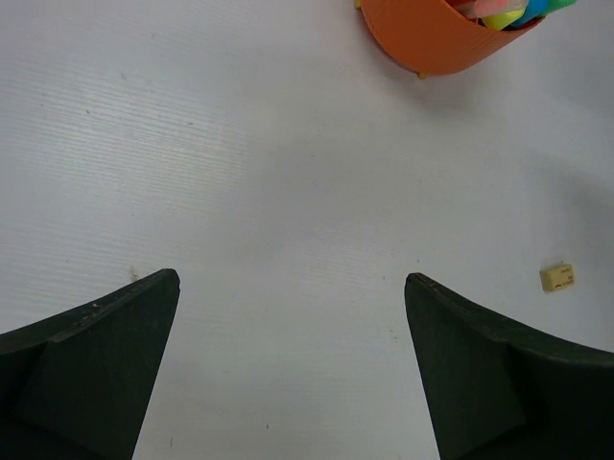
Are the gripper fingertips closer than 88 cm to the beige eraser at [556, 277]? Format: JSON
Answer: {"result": true}
